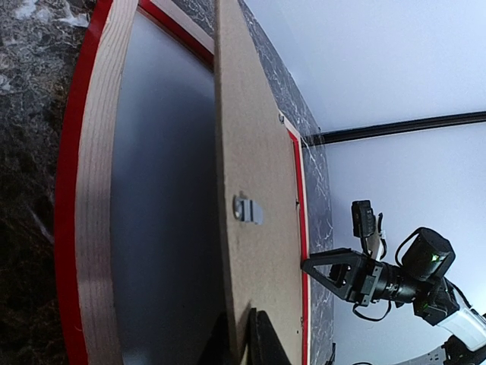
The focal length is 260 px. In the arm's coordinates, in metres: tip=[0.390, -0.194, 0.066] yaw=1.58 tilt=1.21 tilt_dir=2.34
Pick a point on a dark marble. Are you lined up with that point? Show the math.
Dark marble: at (41, 39)
Spot straight below the gripper: (146, 305)
Error right in the picture ≈ -0.081 m
Error up in the picture ≈ 0.109 m
Picture right, in the arm's axes = (cos(yaw), sin(yaw)) = (cos(1.58), sin(1.58)) = (-0.009, 1.000)
Picture up, in the arm's axes = (-sin(yaw), cos(yaw)) = (-1.000, -0.009)
Move = error right · picture right + error up · picture up = -0.081 · (-0.009, 1.000) + 0.109 · (-1.000, -0.009) = (-0.108, -0.082) m
New position = tip + move = (0.390, -0.194) + (-0.108, -0.082) = (0.282, -0.276) m
Distance to move = √((-0.108)² + (-0.082)²) = 0.136 m
Lined up (within 0.02 m)? 0.136 ≥ 0.02, so no
